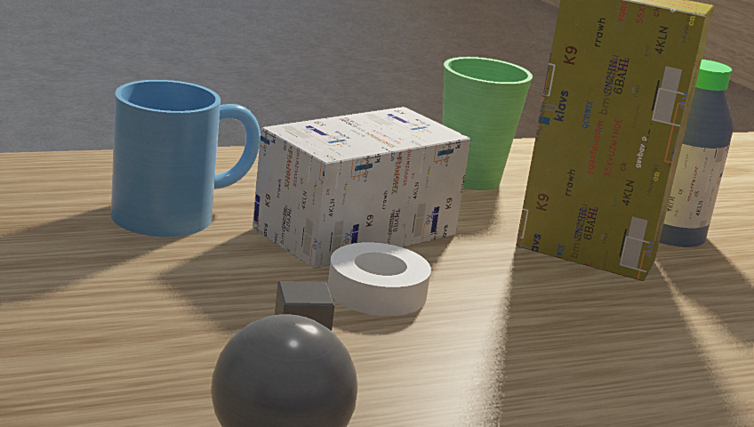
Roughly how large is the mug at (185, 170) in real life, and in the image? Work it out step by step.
Physical span ≈ 10.2 cm
Opposite edges: (183, 235), (188, 83)
Span in pixels = sqrt((188 - 183)^2 + (235 - 83)^2) = 152 px
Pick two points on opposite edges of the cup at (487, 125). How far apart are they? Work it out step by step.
Physical span ≈ 5.6 cm
Opposite edges: (443, 114), (515, 132)
Span in pixels = sqrt((515 - 443)^2 + (132 - 114)^2) = 74 px
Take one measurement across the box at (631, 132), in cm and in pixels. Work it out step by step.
Physical span ≈ 9.1 cm
Opposite edges: (541, 111), (681, 144)
Span in pixels = sqrt((681 - 541)^2 + (144 - 111)^2) = 144 px
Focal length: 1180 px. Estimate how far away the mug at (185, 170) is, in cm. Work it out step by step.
Distance from the camera = focal length * physical span / span in pixels = 1180 * 10.2 / 152 = 79.2 cm
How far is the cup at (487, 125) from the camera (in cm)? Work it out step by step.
Distance from the camera = focal length * physical span / span in pixels = 1180 * 5.6 / 74 = 89.3 cm
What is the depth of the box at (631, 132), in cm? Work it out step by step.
Distance from the camera = focal length * physical span / span in pixels = 1180 * 9.1 / 144 = 74.6 cm
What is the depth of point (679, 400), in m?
0.64
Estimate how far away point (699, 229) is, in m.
0.84
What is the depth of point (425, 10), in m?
4.28
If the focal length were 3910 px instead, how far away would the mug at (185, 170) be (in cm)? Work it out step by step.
Distance from the camera = focal length * physical span / span in pixels = 3910 * 10.2 / 152 = 262.4 cm
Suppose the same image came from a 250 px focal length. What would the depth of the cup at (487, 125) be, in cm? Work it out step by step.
Distance from the camera = focal length * physical span / span in pixels = 250 * 5.6 / 74 = 18.9 cm
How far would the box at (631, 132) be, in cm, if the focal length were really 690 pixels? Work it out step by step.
Distance from the camera = focal length * physical span / span in pixels = 690 * 9.1 / 144 = 43.6 cm
